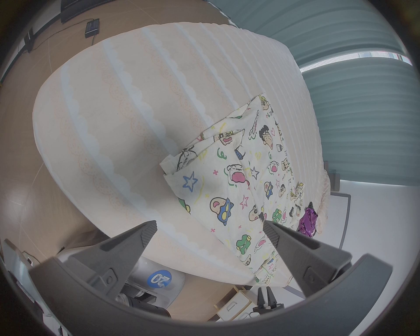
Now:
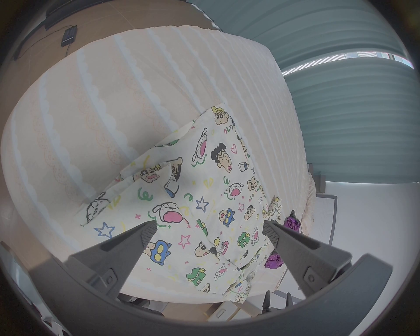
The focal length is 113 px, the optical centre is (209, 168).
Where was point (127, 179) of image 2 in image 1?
[210, 139]
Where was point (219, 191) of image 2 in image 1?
[264, 165]
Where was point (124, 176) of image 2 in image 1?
[206, 136]
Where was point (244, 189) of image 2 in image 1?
[279, 168]
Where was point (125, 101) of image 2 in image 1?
[201, 79]
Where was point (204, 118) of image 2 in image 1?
[255, 102]
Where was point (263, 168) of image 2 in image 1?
[291, 153]
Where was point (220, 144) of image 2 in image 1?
[264, 126]
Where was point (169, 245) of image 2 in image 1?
[232, 205]
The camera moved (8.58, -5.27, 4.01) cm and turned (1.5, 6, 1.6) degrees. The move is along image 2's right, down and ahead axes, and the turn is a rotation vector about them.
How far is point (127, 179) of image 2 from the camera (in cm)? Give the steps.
Same point in image 1: (210, 139)
Lens distortion: too large to triangulate
Depth ≈ 12.4 cm
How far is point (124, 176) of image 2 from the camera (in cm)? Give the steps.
Same point in image 1: (206, 136)
Lens distortion: too large to triangulate
Depth ≈ 12.4 cm
